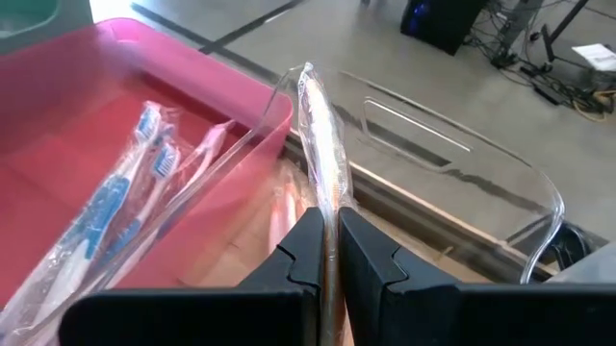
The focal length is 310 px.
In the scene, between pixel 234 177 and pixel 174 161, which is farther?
pixel 174 161

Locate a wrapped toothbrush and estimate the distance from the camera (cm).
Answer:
(318, 125), 12.5 cm

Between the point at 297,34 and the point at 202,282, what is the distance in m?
2.140

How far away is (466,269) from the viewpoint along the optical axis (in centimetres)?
24.4

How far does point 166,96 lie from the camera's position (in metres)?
0.299

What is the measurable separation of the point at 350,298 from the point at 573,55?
3.173m

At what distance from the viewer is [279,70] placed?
1813 millimetres

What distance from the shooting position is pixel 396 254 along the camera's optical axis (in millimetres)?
72

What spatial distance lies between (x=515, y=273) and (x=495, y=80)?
2336mm

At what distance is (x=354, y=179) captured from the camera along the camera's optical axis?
0.262 metres

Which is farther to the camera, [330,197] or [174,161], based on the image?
[174,161]

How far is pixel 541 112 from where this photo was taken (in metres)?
1.988

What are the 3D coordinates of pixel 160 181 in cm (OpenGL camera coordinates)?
(-10.9, -0.8, -23.3)

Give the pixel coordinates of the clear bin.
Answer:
[452,173]

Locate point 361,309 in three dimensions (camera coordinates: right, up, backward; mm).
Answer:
(13, -34, -77)

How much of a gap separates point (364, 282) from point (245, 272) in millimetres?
158

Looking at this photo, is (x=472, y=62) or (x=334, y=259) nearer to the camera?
(x=334, y=259)

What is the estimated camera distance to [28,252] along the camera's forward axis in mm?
200

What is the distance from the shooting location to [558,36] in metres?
2.479
